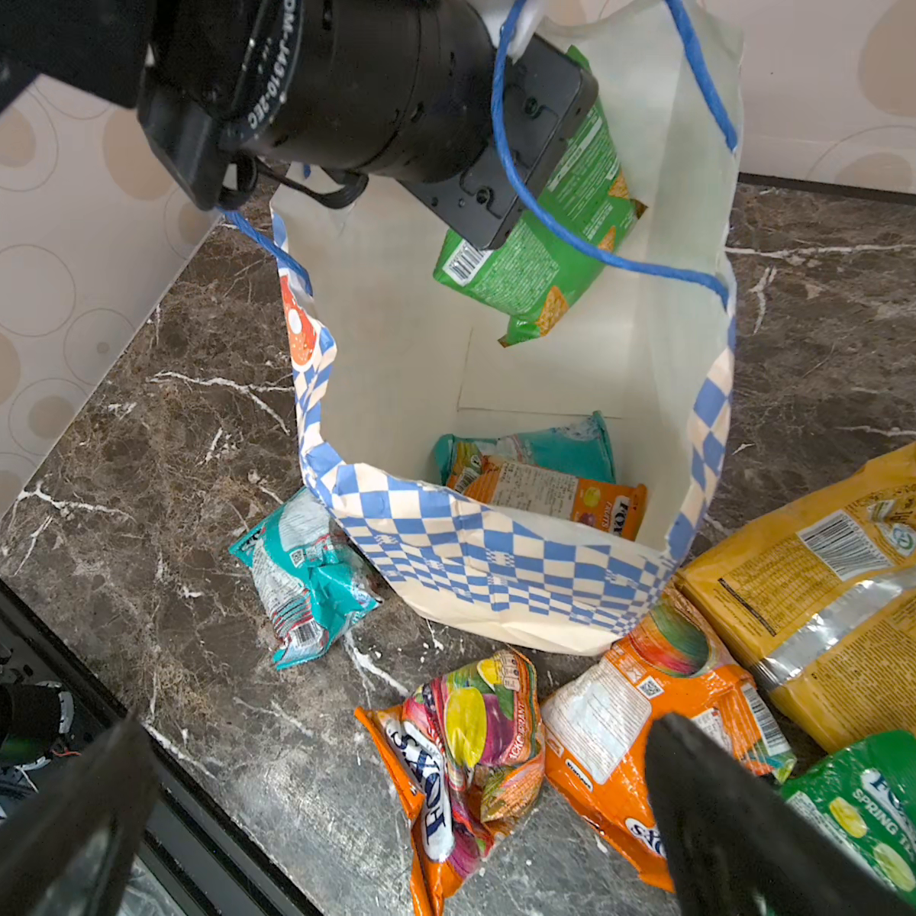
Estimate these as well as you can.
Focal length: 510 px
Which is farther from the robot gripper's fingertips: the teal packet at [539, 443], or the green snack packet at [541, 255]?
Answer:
The teal packet
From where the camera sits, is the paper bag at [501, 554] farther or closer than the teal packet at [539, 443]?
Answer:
Closer
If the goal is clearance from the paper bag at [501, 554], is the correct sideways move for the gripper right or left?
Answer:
Left
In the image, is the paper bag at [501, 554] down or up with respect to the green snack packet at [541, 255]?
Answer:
Down
